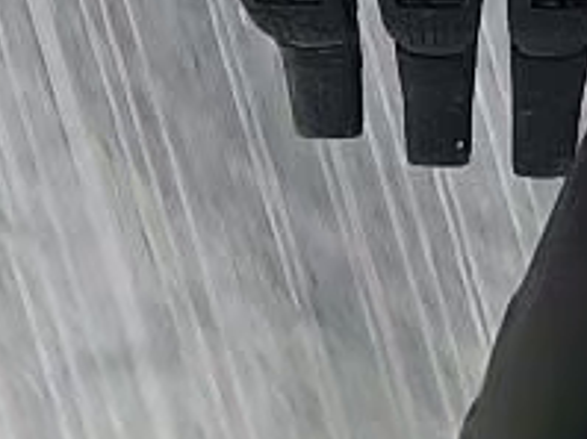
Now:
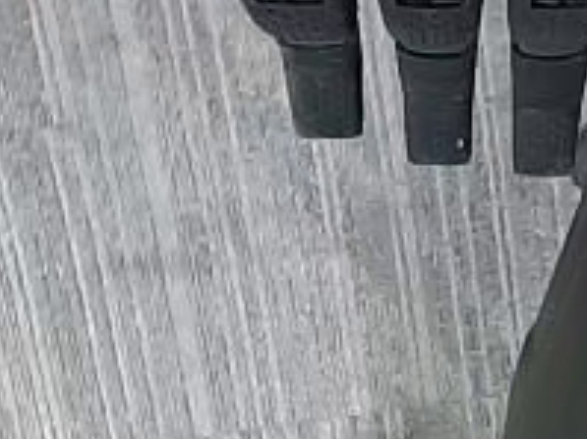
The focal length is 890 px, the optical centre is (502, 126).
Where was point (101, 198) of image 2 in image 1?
[64, 297]
